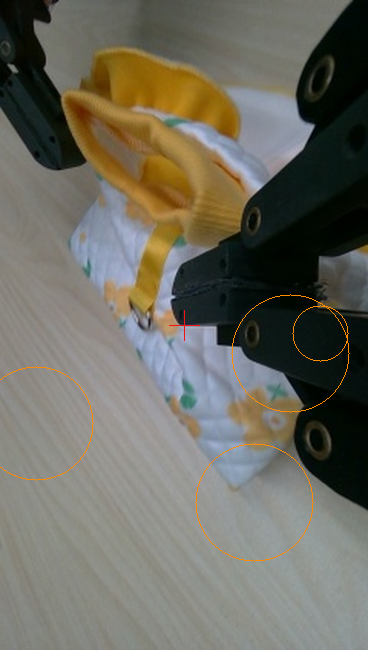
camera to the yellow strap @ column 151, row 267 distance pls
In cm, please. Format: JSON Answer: {"value_cm": 17.4}
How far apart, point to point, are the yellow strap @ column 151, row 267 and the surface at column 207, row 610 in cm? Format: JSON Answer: {"value_cm": 17.5}
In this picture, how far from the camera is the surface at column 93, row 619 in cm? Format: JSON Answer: {"value_cm": 19.4}
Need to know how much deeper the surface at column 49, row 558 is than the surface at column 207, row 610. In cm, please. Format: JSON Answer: {"value_cm": 5.6}
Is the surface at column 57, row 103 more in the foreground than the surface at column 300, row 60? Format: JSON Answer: {"value": true}
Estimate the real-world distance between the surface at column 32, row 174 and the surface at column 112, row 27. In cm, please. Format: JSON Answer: {"value_cm": 15.4}
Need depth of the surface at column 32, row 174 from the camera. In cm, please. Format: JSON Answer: {"value_cm": 32.7}
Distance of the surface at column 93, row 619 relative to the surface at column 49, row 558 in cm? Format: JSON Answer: {"value_cm": 4.8}
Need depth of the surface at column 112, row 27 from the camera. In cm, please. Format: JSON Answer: {"value_cm": 30.7}
